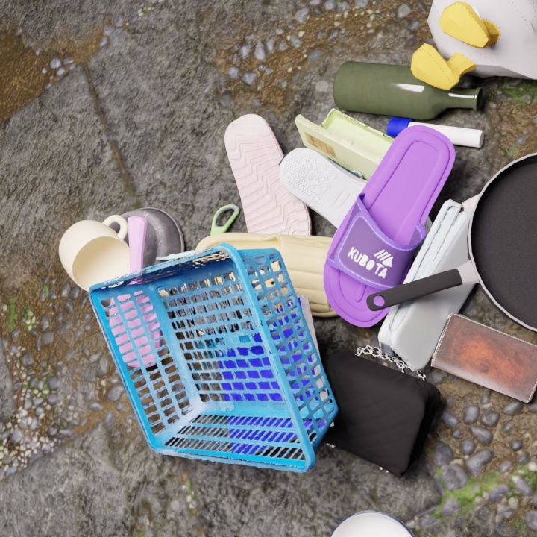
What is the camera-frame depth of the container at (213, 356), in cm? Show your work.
Edges: (222, 243), (302, 471)
Actual span parallel to the image plane ≈ 30.1 cm
Span in pixels = √((302 - 222)² + (471 - 243)²) = 242 px
Focal length ≈ 680 px
Depth = focal length × actual span / span in pixels = 680 × 30.1 / 242 = 84.6 cm
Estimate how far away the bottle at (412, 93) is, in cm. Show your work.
Edges: (333, 83), (481, 101)
Actual span parallel to the image plane ≈ 21.1 cm
Span in pixels = √((481 - 333)² + (101 - 83)²) = 149 px
Depth = focal length × actual span / span in pixels = 680 × 21.1 / 149 = 96.3 cm
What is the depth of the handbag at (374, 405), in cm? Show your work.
Edges: (321, 356), (439, 407)
Actual span parallel to the image plane ≈ 16.3 cm
Span in pixels = √((439 - 321)² + (407 - 356)²) = 129 px
Depth = focal length × actual span / span in pixels = 680 × 16.3 / 129 = 85.9 cm
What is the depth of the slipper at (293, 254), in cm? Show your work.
Edges: (195, 247), (327, 254)
Actual span parallel to the image plane ≈ 18.0 cm
Span in pixels = √((327 - 195)² + (254 - 247)²) = 132 px
Depth = focal length × actual span / span in pixels = 680 × 18.0 / 132 = 92.7 cm
